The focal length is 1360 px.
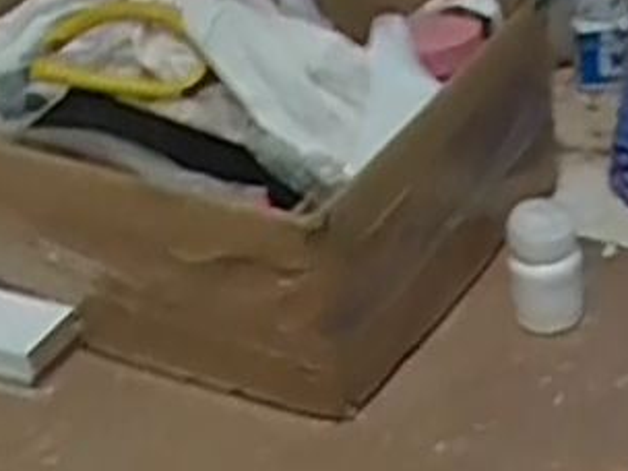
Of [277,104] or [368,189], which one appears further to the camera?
[277,104]

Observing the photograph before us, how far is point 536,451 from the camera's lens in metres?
0.656

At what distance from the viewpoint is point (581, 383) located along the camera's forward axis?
68.2cm

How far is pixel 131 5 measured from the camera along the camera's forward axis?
31.21 inches

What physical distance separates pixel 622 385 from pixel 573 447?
54 mm

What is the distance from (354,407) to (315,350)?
0.132 ft

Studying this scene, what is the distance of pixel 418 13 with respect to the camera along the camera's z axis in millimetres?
820

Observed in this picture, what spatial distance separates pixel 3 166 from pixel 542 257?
279 millimetres

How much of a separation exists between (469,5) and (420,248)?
169 millimetres

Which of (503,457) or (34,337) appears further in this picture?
(34,337)

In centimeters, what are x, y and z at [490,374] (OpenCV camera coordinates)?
(9.2, 7.3, 70.5)

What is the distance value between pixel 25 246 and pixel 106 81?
115 millimetres

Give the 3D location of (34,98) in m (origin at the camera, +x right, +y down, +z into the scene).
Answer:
(-0.159, -0.078, 0.804)

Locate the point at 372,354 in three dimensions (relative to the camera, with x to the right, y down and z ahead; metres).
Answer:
(0.030, 0.061, 0.699)

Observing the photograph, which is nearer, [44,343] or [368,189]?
[368,189]

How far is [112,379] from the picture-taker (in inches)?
29.82

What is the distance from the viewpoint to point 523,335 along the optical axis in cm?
72.2

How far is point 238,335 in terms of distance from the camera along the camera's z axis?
26.93 inches

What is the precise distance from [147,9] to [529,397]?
1.016 ft

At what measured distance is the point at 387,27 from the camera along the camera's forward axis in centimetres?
74.5

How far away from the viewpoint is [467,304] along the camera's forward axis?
733 mm
